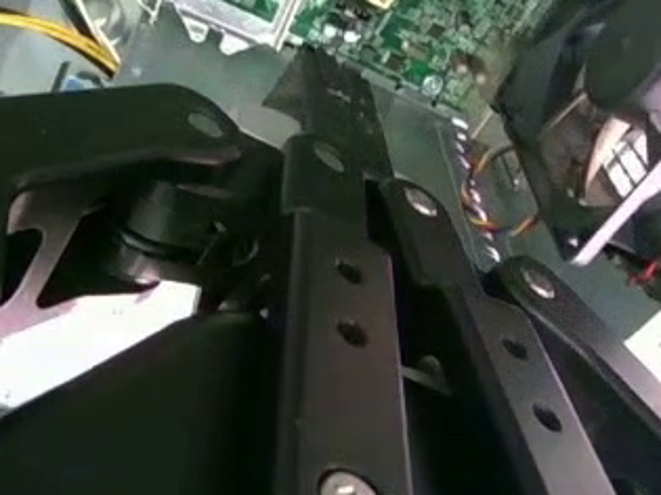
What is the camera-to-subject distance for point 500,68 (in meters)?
0.33

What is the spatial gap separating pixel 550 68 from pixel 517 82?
12 mm

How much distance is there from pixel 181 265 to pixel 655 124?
14.9 centimetres

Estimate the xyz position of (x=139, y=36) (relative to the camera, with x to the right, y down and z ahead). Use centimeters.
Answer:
(-6.6, -7.2, 27.6)

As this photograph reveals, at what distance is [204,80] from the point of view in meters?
0.28

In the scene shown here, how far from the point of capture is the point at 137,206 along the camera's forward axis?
11.0cm

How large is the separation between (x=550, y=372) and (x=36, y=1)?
28.4 cm

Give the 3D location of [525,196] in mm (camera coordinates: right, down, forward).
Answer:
(68, -19, 299)

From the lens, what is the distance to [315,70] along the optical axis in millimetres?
157

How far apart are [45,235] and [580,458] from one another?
2.52 inches

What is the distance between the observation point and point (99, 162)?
0.324 feet

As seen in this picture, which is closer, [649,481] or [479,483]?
[479,483]

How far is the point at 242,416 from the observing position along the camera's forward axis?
8.0 centimetres

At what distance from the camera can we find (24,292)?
0.321ft

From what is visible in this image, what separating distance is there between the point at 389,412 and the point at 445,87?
0.28 meters

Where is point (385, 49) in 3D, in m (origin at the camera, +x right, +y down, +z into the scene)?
(0.022, -0.079, 0.329)

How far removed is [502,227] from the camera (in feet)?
0.95

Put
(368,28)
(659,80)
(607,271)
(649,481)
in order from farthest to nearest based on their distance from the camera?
1. (368,28)
2. (607,271)
3. (659,80)
4. (649,481)

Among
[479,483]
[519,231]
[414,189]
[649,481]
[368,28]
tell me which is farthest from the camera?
[368,28]

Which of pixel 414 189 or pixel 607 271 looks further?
pixel 607 271

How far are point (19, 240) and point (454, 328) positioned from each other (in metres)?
0.05

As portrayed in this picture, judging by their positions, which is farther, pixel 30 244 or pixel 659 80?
pixel 659 80

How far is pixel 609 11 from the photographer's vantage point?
253 mm
